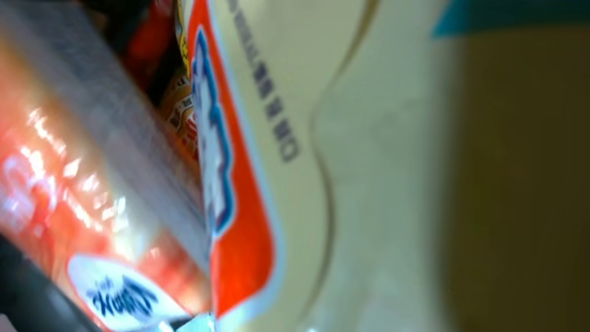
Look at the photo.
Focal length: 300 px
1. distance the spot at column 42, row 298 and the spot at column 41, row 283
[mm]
As the crow flies, the spot at column 42, row 298 to the spot at column 41, row 283 is 8 millimeters.
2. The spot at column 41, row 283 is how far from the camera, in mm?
The spot at column 41, row 283 is at a depth of 169 millimeters.
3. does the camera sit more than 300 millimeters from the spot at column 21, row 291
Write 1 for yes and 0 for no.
0
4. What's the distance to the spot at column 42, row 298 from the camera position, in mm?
The camera sees the spot at column 42, row 298 at a depth of 168 millimeters.
